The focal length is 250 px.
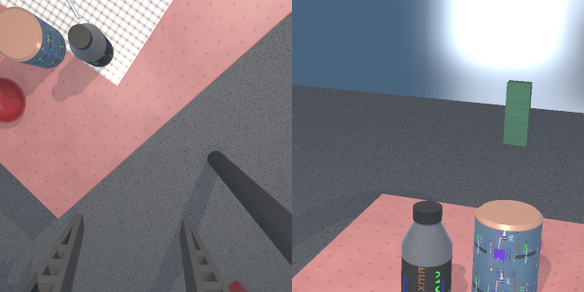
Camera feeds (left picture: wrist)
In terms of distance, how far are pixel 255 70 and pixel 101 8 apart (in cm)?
107.7

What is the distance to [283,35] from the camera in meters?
1.261

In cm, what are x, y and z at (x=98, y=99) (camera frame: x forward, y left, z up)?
(47.4, 9.0, 8.9)

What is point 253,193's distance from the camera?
82.3 centimetres

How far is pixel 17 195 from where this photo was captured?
1473mm

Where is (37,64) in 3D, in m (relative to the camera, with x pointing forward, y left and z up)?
(0.399, 0.175, 0.132)

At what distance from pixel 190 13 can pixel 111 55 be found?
0.155 m

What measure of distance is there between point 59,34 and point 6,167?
284mm

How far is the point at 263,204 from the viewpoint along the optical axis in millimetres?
748

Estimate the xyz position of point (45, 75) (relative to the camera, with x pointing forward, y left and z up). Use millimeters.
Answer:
(467, 190, 133)

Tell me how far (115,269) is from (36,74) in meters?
1.425

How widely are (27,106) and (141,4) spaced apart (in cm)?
28.4

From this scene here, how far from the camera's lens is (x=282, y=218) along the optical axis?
65.6cm

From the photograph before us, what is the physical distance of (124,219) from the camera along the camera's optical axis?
148.9cm

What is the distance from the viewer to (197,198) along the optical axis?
1.451m

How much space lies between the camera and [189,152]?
139.5 centimetres

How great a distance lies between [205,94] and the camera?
1328 mm
